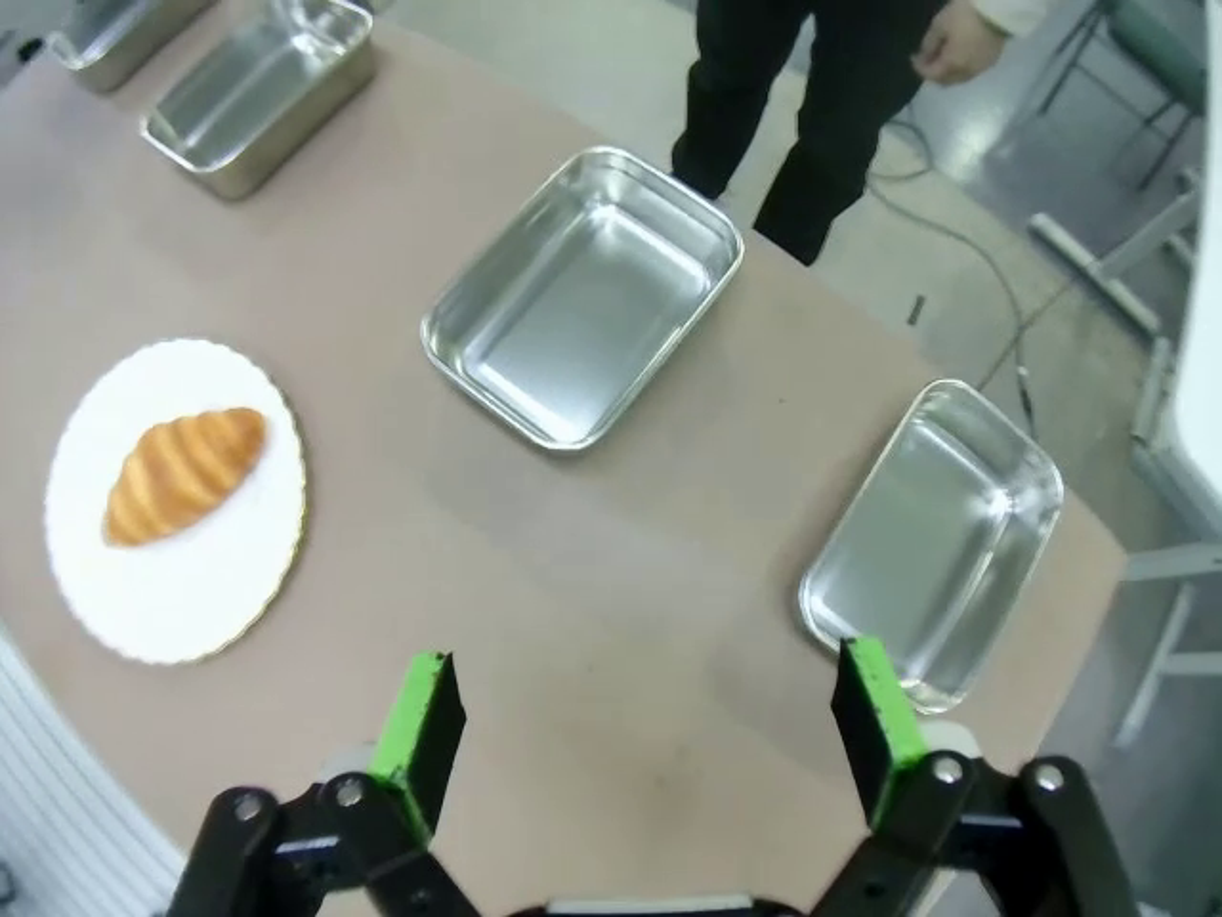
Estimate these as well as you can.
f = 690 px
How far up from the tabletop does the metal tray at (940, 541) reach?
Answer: Its top is 4.2 cm up.
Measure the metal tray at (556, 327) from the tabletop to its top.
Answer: It stands 4.4 cm high.
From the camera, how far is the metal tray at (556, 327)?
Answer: It's 43.3 cm away.
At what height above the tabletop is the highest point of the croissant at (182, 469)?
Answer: It reaches 4.8 cm.
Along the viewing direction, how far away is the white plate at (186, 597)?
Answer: I'd say 38.3 cm.
